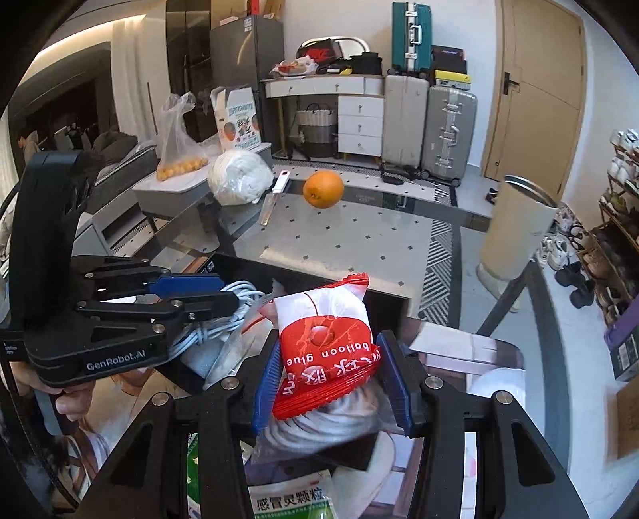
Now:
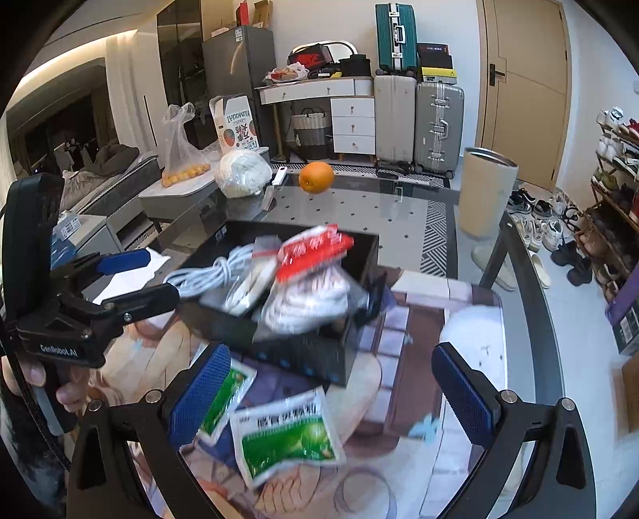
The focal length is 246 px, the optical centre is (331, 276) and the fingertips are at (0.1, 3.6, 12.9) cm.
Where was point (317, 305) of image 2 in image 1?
[335, 431]
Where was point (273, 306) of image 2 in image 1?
[280, 427]
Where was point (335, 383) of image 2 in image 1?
[343, 465]
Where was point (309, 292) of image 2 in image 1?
[327, 413]
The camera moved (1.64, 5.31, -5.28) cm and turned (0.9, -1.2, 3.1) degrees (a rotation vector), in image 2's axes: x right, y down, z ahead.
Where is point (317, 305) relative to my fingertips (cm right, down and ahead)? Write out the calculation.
Match in image 1: (335, 431)
Lens distortion: too large to triangulate
Estimated depth ≈ 14.5 cm
Right of the camera = (x − centre x) × depth / focal length = (317 − 331) × 14.5 / 246 = -0.8 cm
Down from the camera = (y − centre y) × depth / focal length = (305 − 276) × 14.5 / 246 = 1.7 cm
Offset = (right, down, depth) − fingertips = (-0.8, 1.7, 14.5) − (0.1, 3.6, 12.9) = (-0.9, -1.9, 1.6) cm
If I closed now, would that point be between the fingertips? no
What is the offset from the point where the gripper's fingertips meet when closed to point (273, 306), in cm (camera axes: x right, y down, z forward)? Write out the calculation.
Match in image 1: (280, 427)
Lens distortion: too large to triangulate
Estimated depth ≈ 15.3 cm
Right of the camera = (x − centre x) × depth / focal length = (273 − 331) × 15.3 / 246 = -3.6 cm
Down from the camera = (y − centre y) × depth / focal length = (306 − 276) × 15.3 / 246 = 1.9 cm
Offset = (right, down, depth) − fingertips = (-3.6, 1.9, 15.3) − (0.1, 3.6, 12.9) = (-3.7, -1.7, 2.4) cm
If I closed now, would that point be between the fingertips? no
